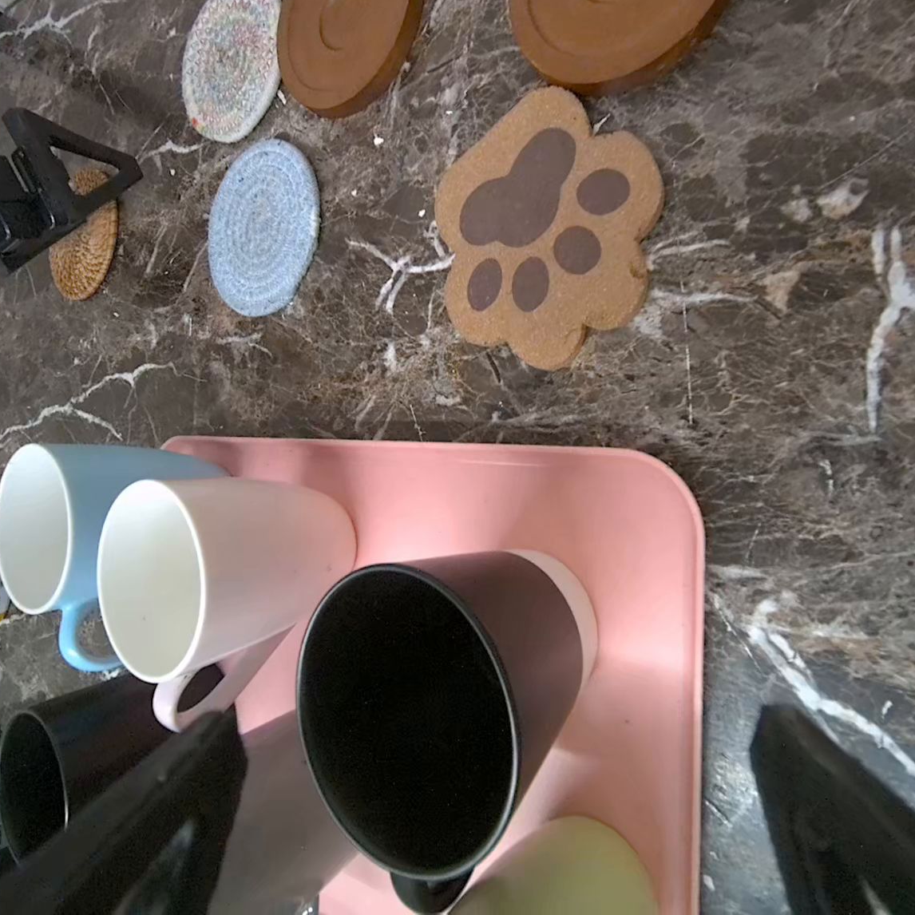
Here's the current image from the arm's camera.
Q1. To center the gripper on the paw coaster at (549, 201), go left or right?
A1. Right

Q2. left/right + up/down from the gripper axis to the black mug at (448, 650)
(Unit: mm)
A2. Left: 21 mm / down: 110 mm

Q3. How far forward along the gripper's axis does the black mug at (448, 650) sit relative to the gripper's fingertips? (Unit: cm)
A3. 12.0 cm

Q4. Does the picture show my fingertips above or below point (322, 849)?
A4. Above

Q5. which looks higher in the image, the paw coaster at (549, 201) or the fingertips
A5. The paw coaster at (549, 201)

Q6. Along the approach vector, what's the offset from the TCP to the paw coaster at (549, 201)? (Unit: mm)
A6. 214 mm

